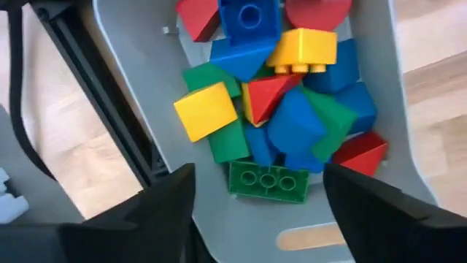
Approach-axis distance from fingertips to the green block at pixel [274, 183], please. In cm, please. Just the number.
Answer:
6.6
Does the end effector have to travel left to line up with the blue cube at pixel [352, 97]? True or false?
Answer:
False.
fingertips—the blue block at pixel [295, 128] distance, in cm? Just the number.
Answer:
5.5
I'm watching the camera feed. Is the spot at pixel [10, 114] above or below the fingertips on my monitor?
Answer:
Above.
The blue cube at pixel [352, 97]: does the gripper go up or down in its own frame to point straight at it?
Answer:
up
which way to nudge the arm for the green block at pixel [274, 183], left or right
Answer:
right
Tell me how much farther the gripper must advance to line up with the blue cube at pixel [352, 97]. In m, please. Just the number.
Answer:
0.074
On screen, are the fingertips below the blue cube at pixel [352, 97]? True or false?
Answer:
True.
